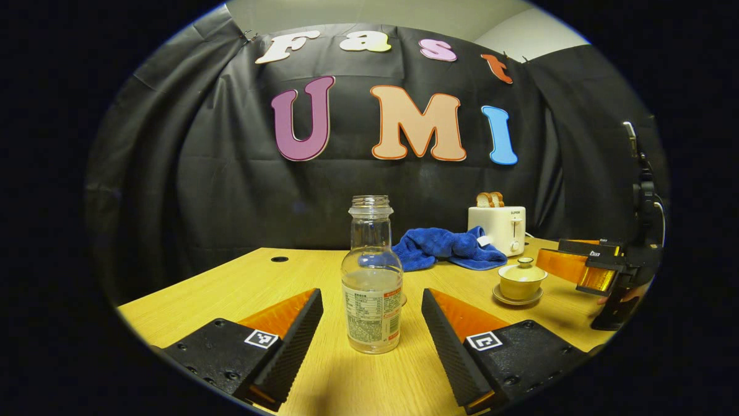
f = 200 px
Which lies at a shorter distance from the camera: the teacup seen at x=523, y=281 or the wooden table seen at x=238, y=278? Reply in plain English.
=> Looking at the teacup seen at x=523, y=281 and the wooden table seen at x=238, y=278, the camera sits closer to the teacup.
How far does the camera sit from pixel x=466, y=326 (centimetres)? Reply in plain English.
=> Pixel x=466, y=326 has a depth from the camera of 8.3 cm.
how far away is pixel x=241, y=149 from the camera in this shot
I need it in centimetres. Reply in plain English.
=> Pixel x=241, y=149 lies at roughly 60.7 cm from the camera.
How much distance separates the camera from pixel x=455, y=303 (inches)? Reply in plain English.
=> The z-distance from the camera to pixel x=455, y=303 is 4.4 in.
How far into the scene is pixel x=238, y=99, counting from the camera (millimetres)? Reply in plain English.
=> From the lens, pixel x=238, y=99 is about 581 mm away.
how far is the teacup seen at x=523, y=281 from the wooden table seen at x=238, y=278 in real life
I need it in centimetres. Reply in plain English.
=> Between the wooden table seen at x=238, y=278 and the teacup seen at x=523, y=281, the distance is 53.6 cm.
